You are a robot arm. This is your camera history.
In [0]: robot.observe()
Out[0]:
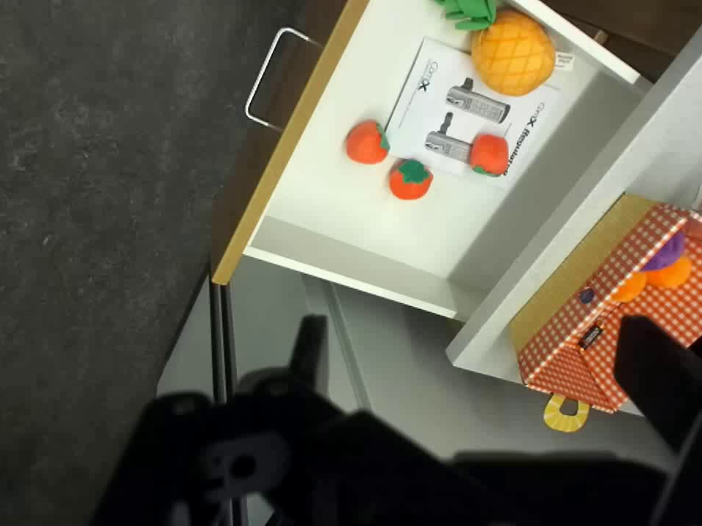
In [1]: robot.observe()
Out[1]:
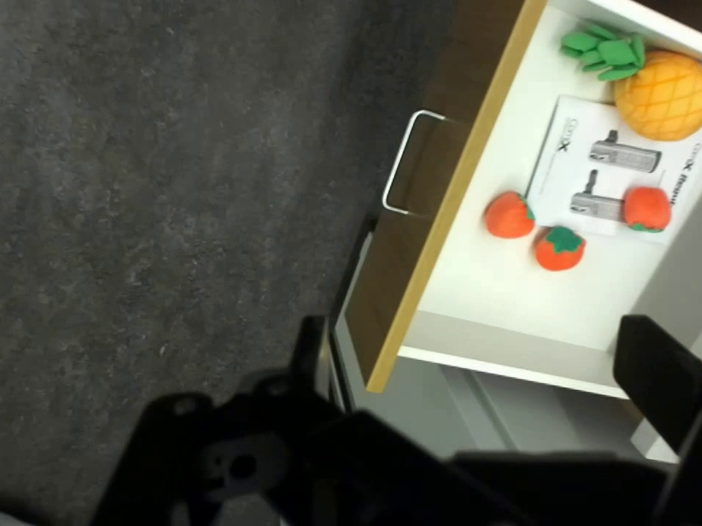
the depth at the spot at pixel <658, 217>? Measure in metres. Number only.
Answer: 0.6
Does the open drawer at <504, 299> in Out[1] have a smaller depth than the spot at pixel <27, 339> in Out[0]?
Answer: yes
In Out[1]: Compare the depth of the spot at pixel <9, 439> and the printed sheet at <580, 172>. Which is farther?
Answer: spot at pixel <9, 439>
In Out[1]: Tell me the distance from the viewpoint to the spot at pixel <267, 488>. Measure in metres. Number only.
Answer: 0.1
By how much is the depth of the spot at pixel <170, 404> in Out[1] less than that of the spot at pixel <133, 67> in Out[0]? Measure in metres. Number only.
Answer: 1.2
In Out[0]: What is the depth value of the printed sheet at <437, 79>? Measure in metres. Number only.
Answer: 0.6
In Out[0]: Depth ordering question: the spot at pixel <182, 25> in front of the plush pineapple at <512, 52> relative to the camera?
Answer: no
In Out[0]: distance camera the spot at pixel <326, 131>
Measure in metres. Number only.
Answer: 0.7
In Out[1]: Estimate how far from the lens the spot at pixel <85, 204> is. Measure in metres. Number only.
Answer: 1.3
